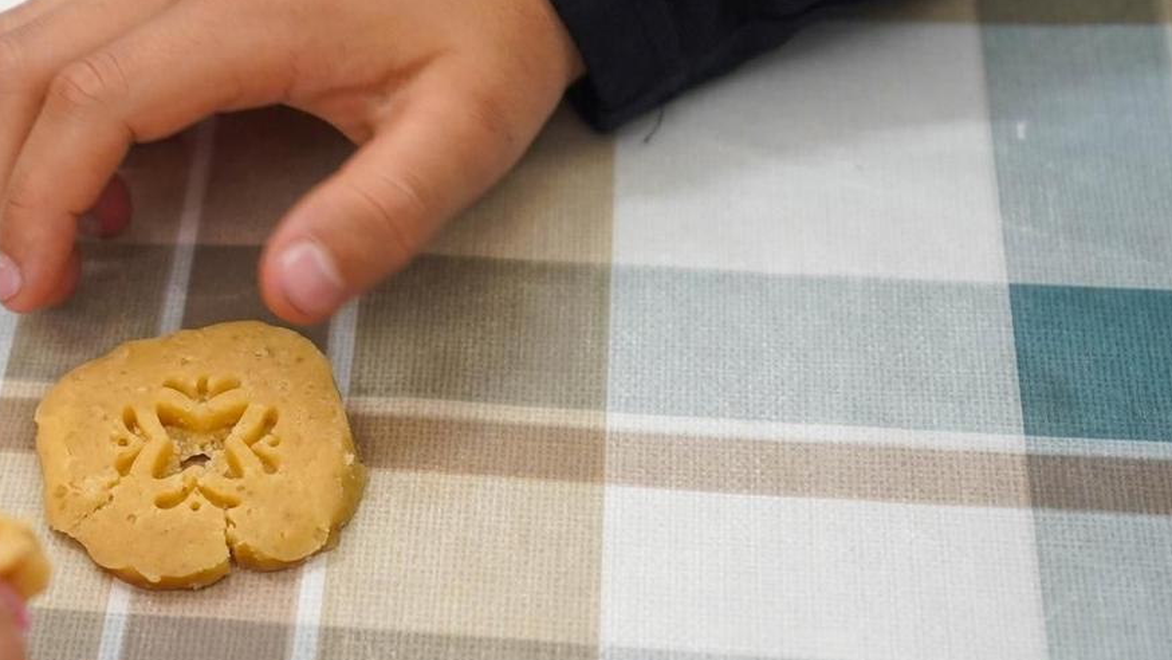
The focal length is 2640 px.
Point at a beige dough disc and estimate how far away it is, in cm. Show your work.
Location: (199, 454)
Edges: (40, 470), (354, 440)
Apparent size = √((354 - 40)² + (470 - 440)²) = 315 px
Actual size ≈ 4.9 cm
Distance from the camera = focal length × actual size / apparent size = 2640 × 4.9 / 315 = 41.1 cm
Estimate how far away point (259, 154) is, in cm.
46.0
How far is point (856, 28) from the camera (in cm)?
47.3
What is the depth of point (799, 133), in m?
0.456
